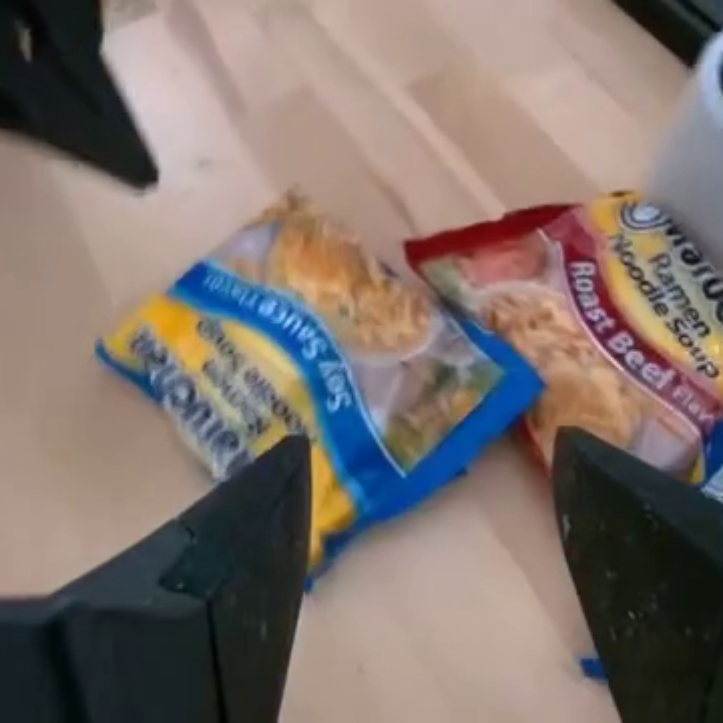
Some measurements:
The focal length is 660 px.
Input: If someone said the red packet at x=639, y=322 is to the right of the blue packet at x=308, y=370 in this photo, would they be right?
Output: yes
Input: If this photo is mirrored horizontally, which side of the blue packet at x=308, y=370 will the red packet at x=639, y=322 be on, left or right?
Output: left
